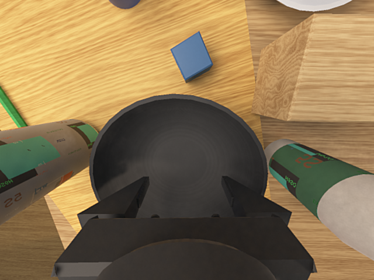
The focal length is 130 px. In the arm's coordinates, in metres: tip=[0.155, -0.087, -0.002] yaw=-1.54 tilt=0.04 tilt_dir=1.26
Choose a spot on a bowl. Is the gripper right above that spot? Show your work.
Bowl: at (177, 155)
Going straight down, the gripper lands at: (186, 167)
Gap right in the image ~ -0.010 m
Gap up in the image ~ 0.014 m
Image right, in the arm's axes = (cos(yaw), sin(yaw)) = (cos(-1.54), sin(-1.54)) = (0.031, -1.000)
Image up, in the arm's axes = (-sin(yaw), cos(yaw)) = (1.000, 0.031)
Move = gap right * image right + gap up * image up = -0.010 * (0.031, -1.000) + 0.014 * (1.000, 0.031) = (0.014, 0.010) m
New position = tip + move = (0.155, -0.087) + (0.014, 0.010) = (0.169, -0.077) m
Length of the move = sqrt(0.014**2 + 0.010**2) = 0.017 m
Lined up (within 0.02 m)? 0.017 < 0.02, so yes
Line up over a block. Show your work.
Block: at (192, 57)
Going straight down, the gripper lands at: (186, 167)
Gap right in the image ~ 0.005 m
Gap up in the image ~ 0.105 m
Image right, in the arm's axes = (cos(yaw), sin(yaw)) = (cos(-1.54), sin(-1.54)) = (0.031, -1.000)
Image up, in the arm's axes = (-sin(yaw), cos(yaw)) = (1.000, 0.031)
Move = gap right * image right + gap up * image up = 0.005 * (0.031, -1.000) + 0.105 * (1.000, 0.031) = (0.105, -0.002) m
New position = tip + move = (0.155, -0.087) + (0.105, -0.002) = (0.260, -0.089) m
Length of the move = sqrt(0.105**2 + (-0.002)**2) = 0.105 m
Lined up to begin with (within 0.02 m)? 0.105 >= 0.02, so no
